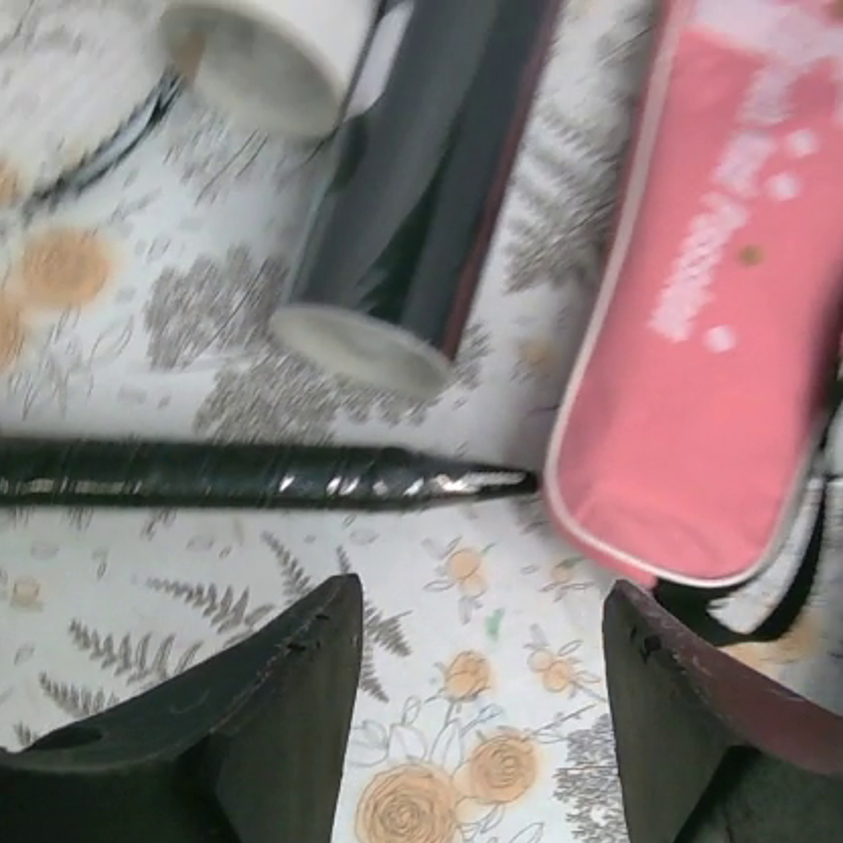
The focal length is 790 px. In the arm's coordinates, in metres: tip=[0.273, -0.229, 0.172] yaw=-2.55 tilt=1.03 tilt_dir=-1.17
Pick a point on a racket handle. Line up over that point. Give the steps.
Racket handle: at (223, 473)
Where the gripper would land: (353, 598)
Error right in the picture ≈ -0.049 m
Error up in the picture ≈ 0.042 m
Picture right, in the arm's axes = (cos(yaw), sin(yaw)) = (cos(-2.55), sin(-2.55)) = (-0.830, -0.558)
Picture up, in the arm's axes = (-sin(yaw), cos(yaw)) = (0.558, -0.830)
Move = error right × picture right + error up × picture up = -0.049 × (-0.830, -0.558) + 0.042 × (0.558, -0.830) = (0.064, -0.008) m
New position = tip + move = (0.273, -0.229) + (0.064, -0.008) = (0.337, -0.237) m
Distance to move = √(0.064² + (-0.008)²) = 0.064 m
Already lined up (within 0.02 m)? 0.064 ≥ 0.02, so no
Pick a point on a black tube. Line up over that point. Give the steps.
Black tube: at (416, 185)
Where the gripper would land: (353, 598)
Error right in the picture ≈ 0.007 m
Error up in the picture ≈ 0.138 m
Picture right, in the arm's axes = (cos(yaw), sin(yaw)) = (cos(-2.55), sin(-2.55)) = (-0.830, -0.558)
Picture up, in the arm's axes = (-sin(yaw), cos(yaw)) = (0.558, -0.830)
Move = error right × picture right + error up × picture up = 0.007 × (-0.830, -0.558) + 0.138 × (0.558, -0.830) = (0.071, -0.118) m
New position = tip + move = (0.273, -0.229) + (0.071, -0.118) = (0.344, -0.347) m
Distance to move = √(0.071² + (-0.118)²) = 0.138 m
Already lined up (within 0.02 m)? 0.138 ≥ 0.02, so no
